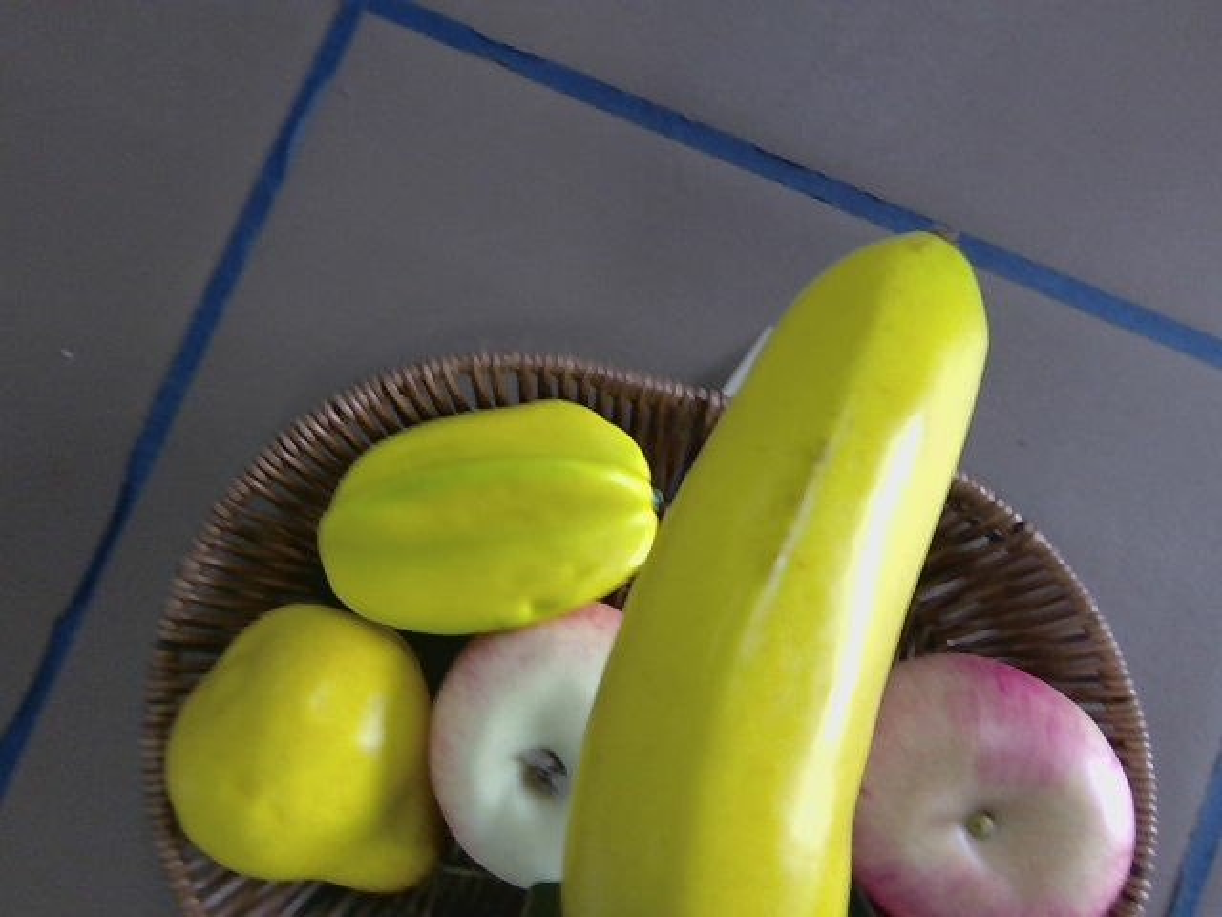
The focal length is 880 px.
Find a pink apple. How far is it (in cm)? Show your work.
Position in the image: (516, 698)
Edges: (480, 863), (536, 625)
Span in the image = √((536 − 480)² + (863 − 625)²) = 244 px
True span ≈ 6.6 cm
Depth = focal length × true span ÷ span in the image = 880 × 6.6 ÷ 244 = 23.8 cm
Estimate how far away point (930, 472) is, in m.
0.14
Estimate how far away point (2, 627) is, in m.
0.32
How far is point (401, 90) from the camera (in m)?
0.33
